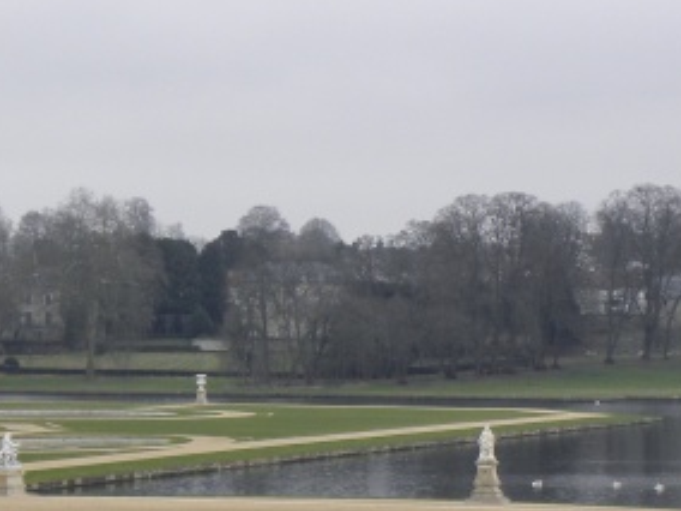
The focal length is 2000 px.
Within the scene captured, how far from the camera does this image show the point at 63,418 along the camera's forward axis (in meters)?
71.9

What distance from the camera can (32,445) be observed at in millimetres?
55343

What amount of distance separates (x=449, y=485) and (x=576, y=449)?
1553 centimetres

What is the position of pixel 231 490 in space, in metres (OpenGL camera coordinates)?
(-2.40, -5.20, -44.48)

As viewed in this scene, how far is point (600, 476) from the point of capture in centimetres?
4981

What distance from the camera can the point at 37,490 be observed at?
4232 centimetres

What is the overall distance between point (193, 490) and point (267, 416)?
1166 inches

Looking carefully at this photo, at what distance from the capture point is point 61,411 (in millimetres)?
78563

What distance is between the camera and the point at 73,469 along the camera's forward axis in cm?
4625

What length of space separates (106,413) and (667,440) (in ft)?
71.2

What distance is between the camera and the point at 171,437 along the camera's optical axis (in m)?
59.3

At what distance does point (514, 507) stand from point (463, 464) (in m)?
18.0

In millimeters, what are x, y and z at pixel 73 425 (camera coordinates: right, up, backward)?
(-8812, -5640, -66959)

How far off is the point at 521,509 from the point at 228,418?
37.9 meters

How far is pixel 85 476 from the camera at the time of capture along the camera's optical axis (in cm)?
4487

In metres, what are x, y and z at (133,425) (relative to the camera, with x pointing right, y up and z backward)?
(-6.84, -5.64, -66.88)

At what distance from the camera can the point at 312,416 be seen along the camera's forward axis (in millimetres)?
73850
